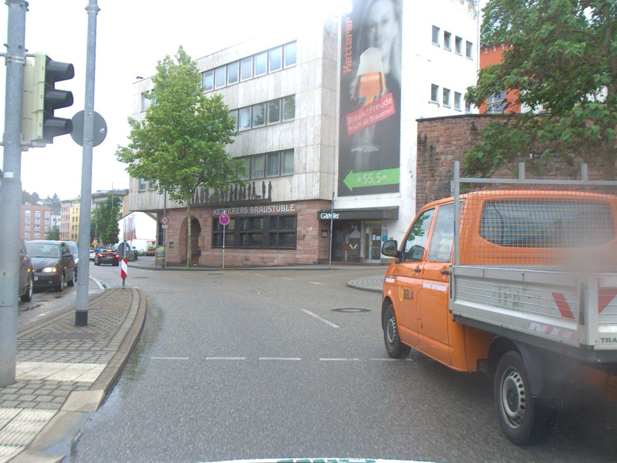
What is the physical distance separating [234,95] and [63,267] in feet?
94.1

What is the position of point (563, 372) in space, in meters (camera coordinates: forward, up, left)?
(3.99, -0.85, -1.62)

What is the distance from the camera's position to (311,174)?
125 ft

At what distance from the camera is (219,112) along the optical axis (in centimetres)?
3886

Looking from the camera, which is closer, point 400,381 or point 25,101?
point 25,101

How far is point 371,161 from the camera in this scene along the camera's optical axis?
3640 centimetres

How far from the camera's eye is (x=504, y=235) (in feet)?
17.9

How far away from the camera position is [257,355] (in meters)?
8.48

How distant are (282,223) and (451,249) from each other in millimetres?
34637

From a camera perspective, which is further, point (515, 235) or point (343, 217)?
point (343, 217)

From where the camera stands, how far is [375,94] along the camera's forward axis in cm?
3636

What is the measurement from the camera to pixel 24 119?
6.08m

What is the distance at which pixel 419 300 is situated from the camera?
23.0 ft

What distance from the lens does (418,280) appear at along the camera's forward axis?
7089mm

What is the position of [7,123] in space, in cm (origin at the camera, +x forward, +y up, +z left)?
(595, 100, 291)

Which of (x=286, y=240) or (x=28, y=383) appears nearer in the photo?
(x=28, y=383)

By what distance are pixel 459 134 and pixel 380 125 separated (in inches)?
208

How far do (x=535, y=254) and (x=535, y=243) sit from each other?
0.08 metres

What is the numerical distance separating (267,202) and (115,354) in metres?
33.2

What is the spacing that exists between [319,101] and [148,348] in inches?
1205

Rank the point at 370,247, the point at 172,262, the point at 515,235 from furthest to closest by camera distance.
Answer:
the point at 172,262, the point at 370,247, the point at 515,235

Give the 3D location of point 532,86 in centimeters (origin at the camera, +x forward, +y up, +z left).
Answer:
(1663, 367, -593)

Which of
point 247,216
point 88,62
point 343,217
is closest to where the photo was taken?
point 88,62
